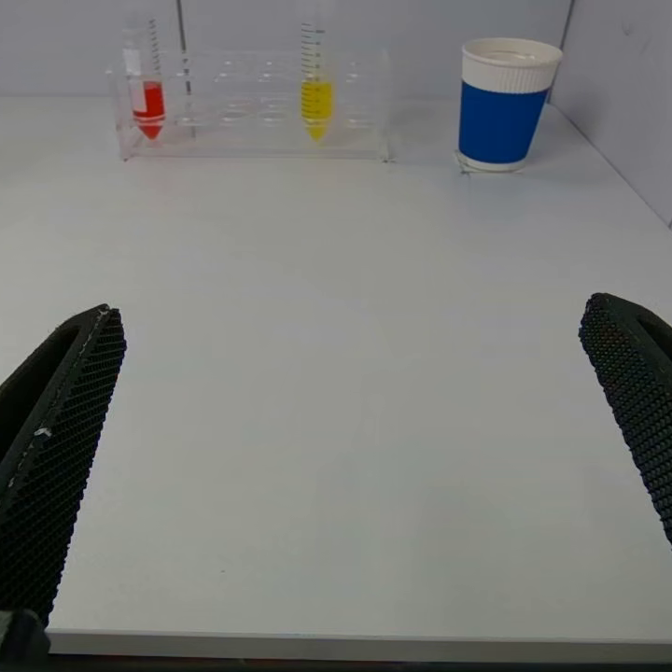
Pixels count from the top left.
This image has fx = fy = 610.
Question: Grasp planning: width of the blue-and-white cup @ (511, 63)? Tell me briefly.
Answer: Maybe 6.3 centimetres.

Question: How far does the blue-and-white cup @ (511, 63) extend at its longest? Tell me briefly.
Answer: Looks like 10.9 centimetres.

Question: Give me the depth of the blue-and-white cup @ (511, 63). Tell me briefly.
Answer: 45.6 centimetres or so.

